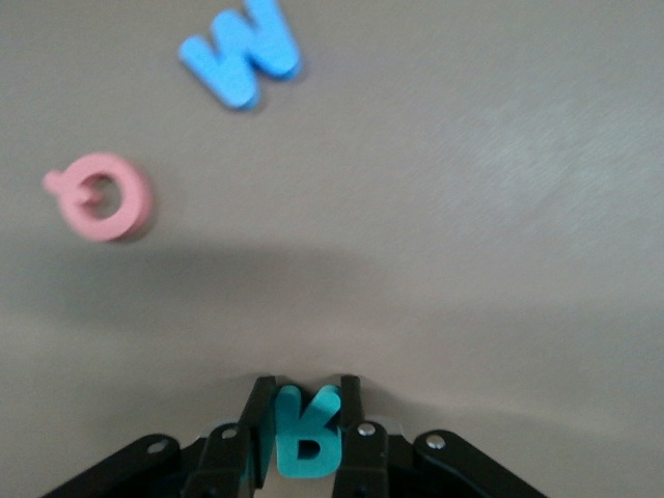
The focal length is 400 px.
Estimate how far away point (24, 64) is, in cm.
15.8
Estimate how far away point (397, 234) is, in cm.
15.3
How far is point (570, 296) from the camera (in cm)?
15.1
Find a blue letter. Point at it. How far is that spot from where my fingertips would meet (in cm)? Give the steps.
Where the fingertips would meet: at (307, 396), depth ≈ 16.4 cm
Blue letter: at (266, 44), depth ≈ 14.4 cm
Forward = object depth − fingertip depth = 14.4 − 16.4 = -2.0 cm
Right of the fingertips ≈ -1.4 cm
Down from the fingertips ≈ -13.4 cm
Distance = √(forward² + right² + down²) = √((-2.0)² + (-1.4)² + (-13.4)²) = 13.6 cm
